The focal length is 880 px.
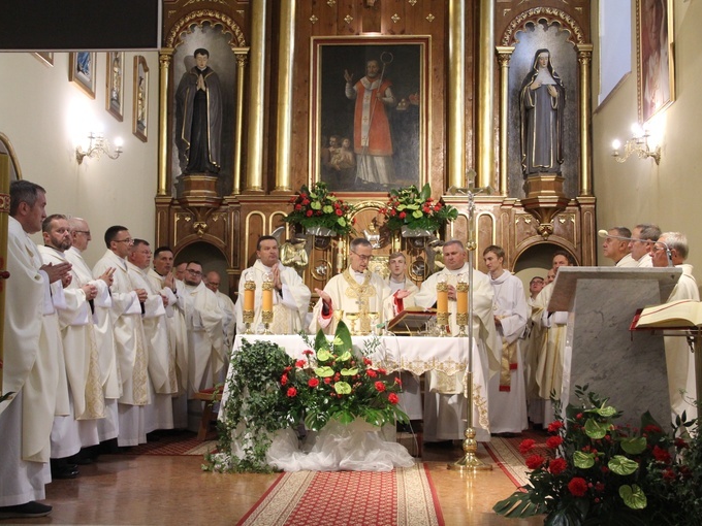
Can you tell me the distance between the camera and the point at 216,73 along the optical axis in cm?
1338

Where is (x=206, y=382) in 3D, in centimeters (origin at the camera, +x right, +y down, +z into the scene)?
(-173, 143, 1057)

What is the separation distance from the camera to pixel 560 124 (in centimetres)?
1280

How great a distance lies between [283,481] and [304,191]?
6.10 meters

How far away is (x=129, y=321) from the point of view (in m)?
8.25

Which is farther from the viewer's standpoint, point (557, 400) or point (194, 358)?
point (194, 358)

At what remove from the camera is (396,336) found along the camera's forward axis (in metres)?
7.44

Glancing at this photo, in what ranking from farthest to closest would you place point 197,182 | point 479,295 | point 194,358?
1. point 197,182
2. point 194,358
3. point 479,295

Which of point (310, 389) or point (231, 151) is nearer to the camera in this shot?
point (310, 389)

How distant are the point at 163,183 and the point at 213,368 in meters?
3.69

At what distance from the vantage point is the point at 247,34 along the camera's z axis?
13379 millimetres

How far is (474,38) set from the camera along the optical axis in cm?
1301

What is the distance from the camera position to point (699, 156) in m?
7.96

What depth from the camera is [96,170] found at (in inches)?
414

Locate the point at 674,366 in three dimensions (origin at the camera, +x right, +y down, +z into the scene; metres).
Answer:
(2.12, 0.68, 5.78)

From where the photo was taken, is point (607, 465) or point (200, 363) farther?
point (200, 363)

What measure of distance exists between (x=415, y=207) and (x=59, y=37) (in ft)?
25.6

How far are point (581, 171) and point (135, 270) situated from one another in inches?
273

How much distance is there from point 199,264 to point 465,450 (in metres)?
5.88

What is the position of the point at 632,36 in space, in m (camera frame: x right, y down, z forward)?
(3.31, -2.67, 10.40)

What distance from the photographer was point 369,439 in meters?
7.22

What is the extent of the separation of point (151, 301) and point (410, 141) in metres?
5.55

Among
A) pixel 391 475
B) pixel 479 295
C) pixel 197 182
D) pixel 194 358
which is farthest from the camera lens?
pixel 197 182
